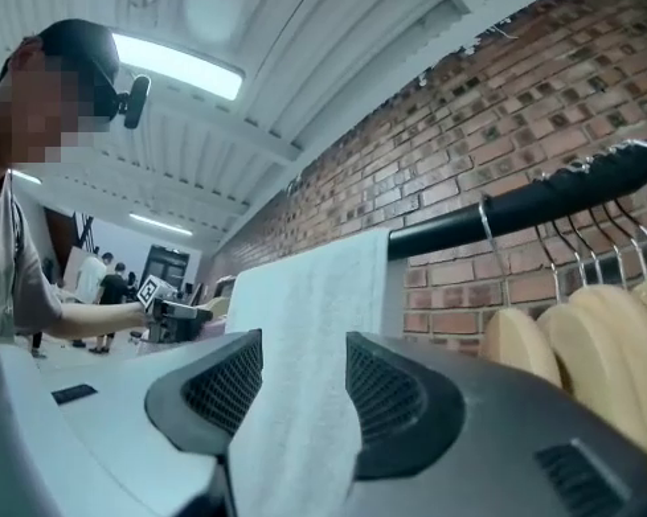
<question>Let me know the depth of point [328, 135]. In mm, please. Answer in JSON.</question>
<answer>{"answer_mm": 1184}</answer>
<question>Which would the camera see as farther away: the cloth near [314, 288] or point [179, 205]? Answer in JSON.</question>
<answer>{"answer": "point [179, 205]"}</answer>
<question>What distance is there between the cloth near [314, 288] and point [401, 210] in mm? Answer in JSON.</question>
<answer>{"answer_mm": 544}</answer>
<question>Please tell me whether point [127, 259] or point [166, 86] is farther from the camera. Answer in JSON.</question>
<answer>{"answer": "point [127, 259]"}</answer>
<question>Please verify whether the lens is less than 900 mm from point [234, 308]. Answer in JSON.</question>
<answer>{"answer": true}</answer>
<question>Guess how far point [322, 198] is from the lens. In mm, please. Answer in JSON.</question>
<answer>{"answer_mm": 1063}</answer>
<question>How far away from the viewer does point [401, 210] sit in mm? Answer in JSON.</question>
<answer>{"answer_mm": 648}</answer>
